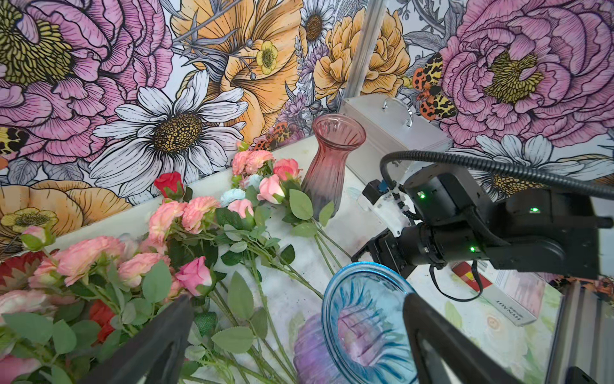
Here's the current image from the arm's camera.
The left/right displacement of the leaf at (x=233, y=339) relative to the tool tip is 9.4 cm left.
Relative to where the jaws point in the wrist view, the leaf at (x=233, y=339) is 22.8 cm down.
Horizontally, the pink vase at (x=340, y=132) is offset from the gripper to the right.
Only counting the approach direction, the pink vase at (x=340, y=132) is forward of the fingertip plane by 33.6 cm.
